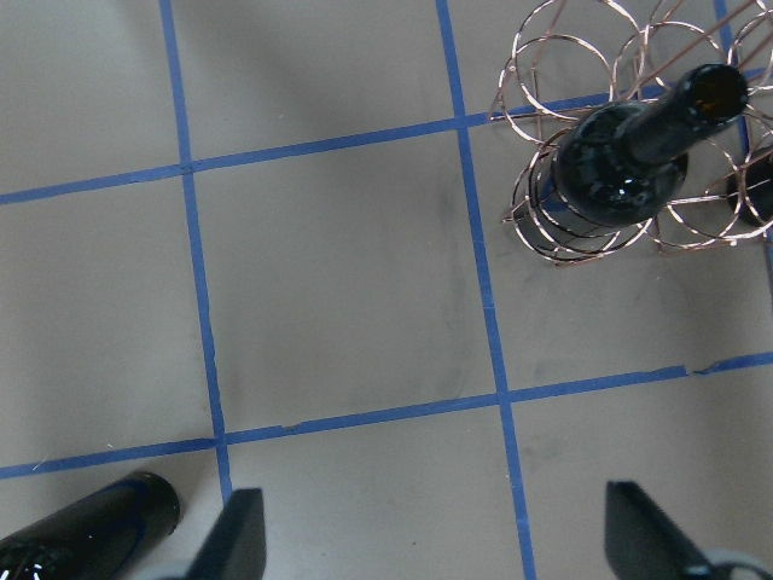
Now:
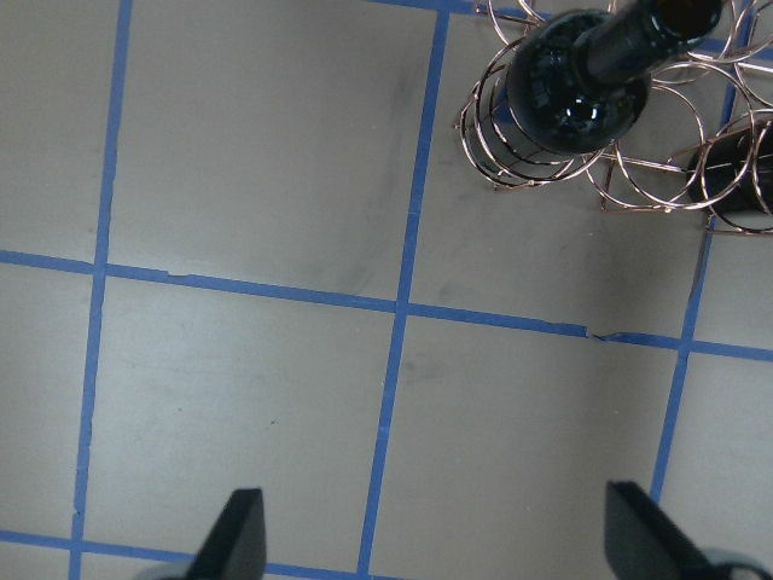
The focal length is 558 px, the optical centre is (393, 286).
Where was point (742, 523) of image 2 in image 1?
out of view
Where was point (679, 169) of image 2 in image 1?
[719, 197]
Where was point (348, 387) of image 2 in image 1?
[476, 488]
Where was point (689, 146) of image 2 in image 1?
[722, 176]
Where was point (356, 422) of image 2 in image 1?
[494, 521]
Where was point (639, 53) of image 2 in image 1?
[682, 136]
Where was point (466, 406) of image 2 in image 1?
[595, 476]
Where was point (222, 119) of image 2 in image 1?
[296, 275]
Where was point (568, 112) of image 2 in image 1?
[621, 192]
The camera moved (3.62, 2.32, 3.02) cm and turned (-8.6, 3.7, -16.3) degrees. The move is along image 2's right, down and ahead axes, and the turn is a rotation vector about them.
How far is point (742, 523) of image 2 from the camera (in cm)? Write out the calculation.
Same point in image 1: out of view, so can't triangulate
Depth ≈ 48.0 cm
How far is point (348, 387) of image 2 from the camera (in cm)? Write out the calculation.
Same point in image 1: (476, 488)
Lens distortion: small
With the camera's turn undone = (476, 488) rotated by (8.6, -3.7, 16.3) degrees = (392, 407)
Parallax in x = 392 - 348 = 44 px
Pixels from centre = 392 - 393 = -1 px
Depth = (focal length * move right - pixels from centre * move ahead) / parallax = (558 * 3.62 - (-1) * 3.02) / 44 = (2019.96 - (-3.02)) / 44 = 2022.98 / 44 = 46.0 cm
